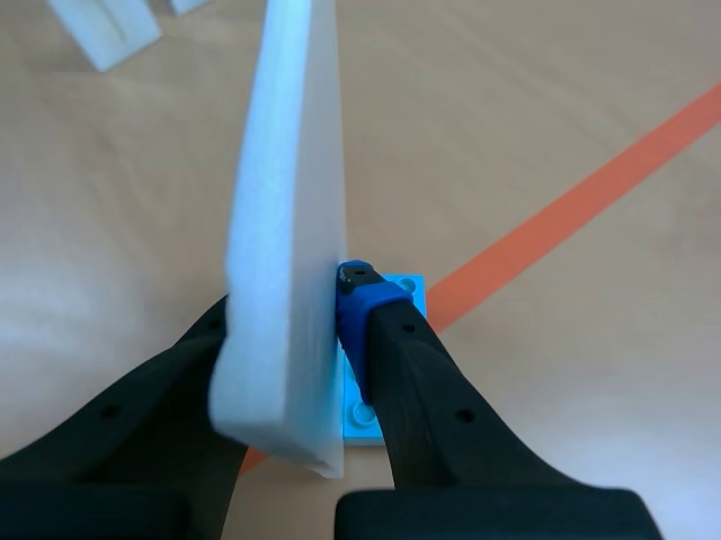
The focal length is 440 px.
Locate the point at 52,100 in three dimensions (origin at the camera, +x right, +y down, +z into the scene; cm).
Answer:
(-23.0, -12.2, 31.7)

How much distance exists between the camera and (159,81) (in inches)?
12.55

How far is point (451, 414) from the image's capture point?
6.7cm

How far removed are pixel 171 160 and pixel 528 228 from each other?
0.715 feet

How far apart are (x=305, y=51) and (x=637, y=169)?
0.753 ft

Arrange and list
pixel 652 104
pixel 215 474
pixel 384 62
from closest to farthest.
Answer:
pixel 215 474 < pixel 652 104 < pixel 384 62

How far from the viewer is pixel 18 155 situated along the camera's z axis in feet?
0.95

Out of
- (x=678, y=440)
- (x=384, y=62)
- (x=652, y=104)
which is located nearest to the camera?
(x=678, y=440)

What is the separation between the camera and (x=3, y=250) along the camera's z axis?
0.25m

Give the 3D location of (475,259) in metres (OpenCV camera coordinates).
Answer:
(0.054, -0.004, 0.221)

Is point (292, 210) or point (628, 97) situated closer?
point (292, 210)

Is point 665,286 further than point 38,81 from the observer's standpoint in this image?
No

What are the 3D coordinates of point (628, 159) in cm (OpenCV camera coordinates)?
(14.7, -6.1, 24.6)

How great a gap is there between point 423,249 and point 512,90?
0.447 feet

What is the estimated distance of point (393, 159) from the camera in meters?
0.26

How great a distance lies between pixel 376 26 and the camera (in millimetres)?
333

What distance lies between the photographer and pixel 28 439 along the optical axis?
0.19 meters

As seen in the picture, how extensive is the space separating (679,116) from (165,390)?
12.18 inches

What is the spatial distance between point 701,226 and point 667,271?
0.04m

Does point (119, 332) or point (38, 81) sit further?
point (38, 81)

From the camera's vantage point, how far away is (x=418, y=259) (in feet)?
0.73

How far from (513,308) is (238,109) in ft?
0.72

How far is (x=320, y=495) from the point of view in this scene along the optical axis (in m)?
0.17
